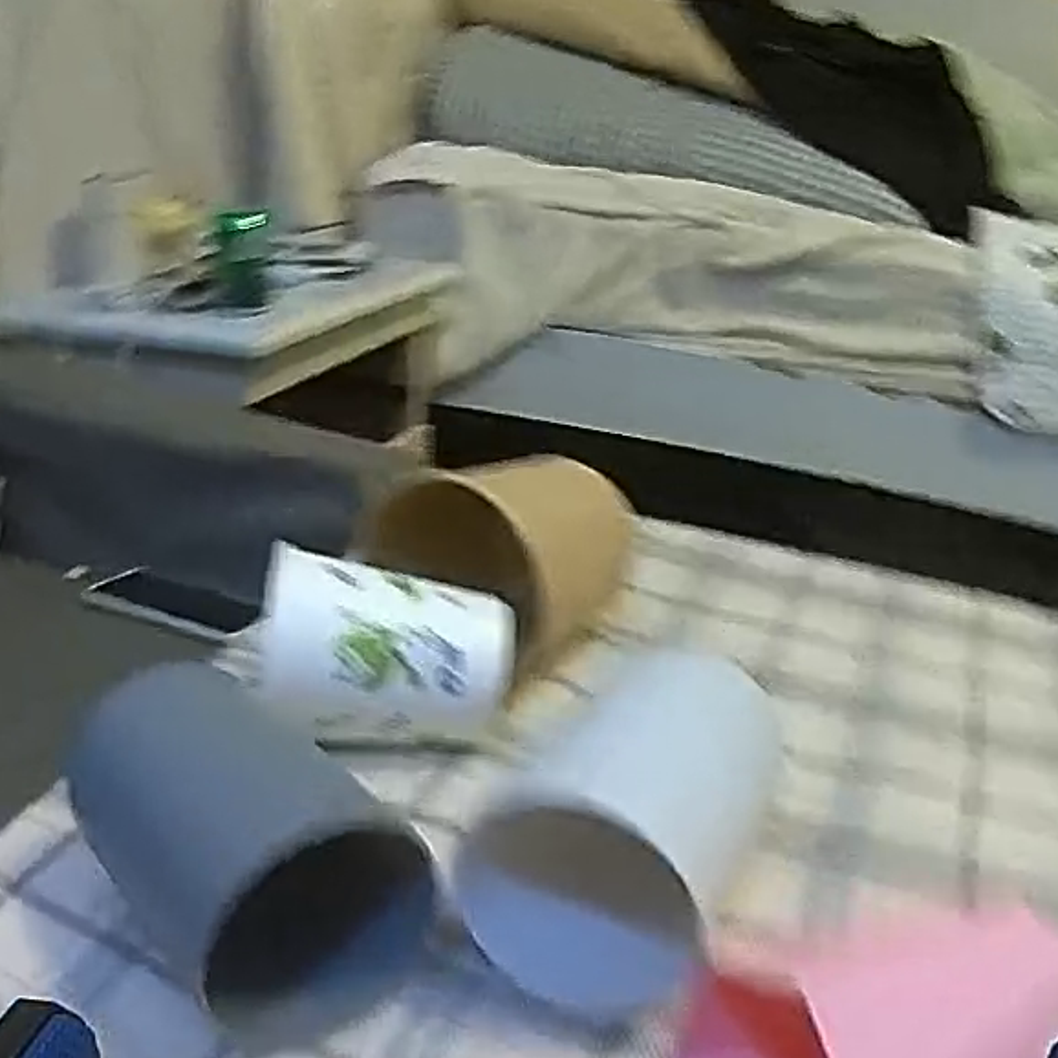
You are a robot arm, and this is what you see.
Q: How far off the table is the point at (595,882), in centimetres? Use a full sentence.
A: The point at (595,882) is 2.8 cm above the table.
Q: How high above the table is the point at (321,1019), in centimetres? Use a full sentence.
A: Measured up from the table, the point at (321,1019) is at 0.0 cm.
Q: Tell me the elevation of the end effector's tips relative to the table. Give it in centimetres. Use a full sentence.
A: The fingertips are 13.3 cm off the table.
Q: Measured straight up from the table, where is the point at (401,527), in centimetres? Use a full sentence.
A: The point at (401,527) is 5.6 cm above the table.
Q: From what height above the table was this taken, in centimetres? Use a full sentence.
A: The lens's height over the table is 22.9 cm.
